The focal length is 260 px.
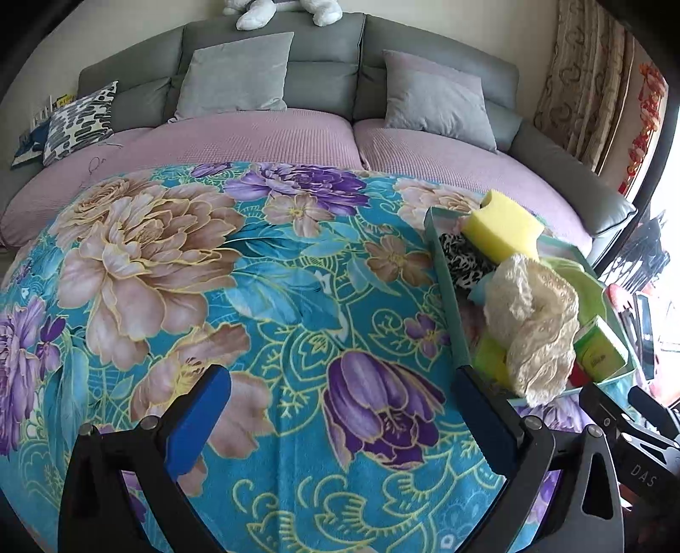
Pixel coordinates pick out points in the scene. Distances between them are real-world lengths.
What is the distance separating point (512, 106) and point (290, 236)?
1307 mm

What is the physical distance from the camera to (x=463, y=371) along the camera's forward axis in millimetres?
98

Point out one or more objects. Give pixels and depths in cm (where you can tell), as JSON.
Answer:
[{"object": "floral blanket", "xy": [272, 306], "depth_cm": 21.1}, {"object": "tray", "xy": [442, 246], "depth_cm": 24.6}, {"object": "lace cloth", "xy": [531, 323]}, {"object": "grey sofa", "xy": [322, 72], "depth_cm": 70.2}]

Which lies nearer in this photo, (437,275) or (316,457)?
(316,457)

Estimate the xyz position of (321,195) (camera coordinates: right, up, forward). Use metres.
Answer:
(-0.023, 0.130, 0.331)

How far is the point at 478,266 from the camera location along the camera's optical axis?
0.713ft

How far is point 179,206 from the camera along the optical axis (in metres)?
0.29

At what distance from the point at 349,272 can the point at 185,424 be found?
0.652 ft

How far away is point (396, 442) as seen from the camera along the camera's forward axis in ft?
0.51

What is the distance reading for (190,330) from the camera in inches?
7.33

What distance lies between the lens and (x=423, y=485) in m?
0.13

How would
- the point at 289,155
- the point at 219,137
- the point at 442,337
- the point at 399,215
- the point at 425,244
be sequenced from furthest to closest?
the point at 219,137
the point at 289,155
the point at 399,215
the point at 425,244
the point at 442,337

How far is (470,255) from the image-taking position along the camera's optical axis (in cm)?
21.7

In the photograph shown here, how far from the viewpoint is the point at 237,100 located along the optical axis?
60.7 cm

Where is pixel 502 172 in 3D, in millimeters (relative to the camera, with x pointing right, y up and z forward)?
(448, 328, 556)

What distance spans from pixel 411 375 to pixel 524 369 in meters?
0.09

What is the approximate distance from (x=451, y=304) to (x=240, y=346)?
17.6cm

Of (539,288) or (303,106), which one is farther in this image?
(303,106)
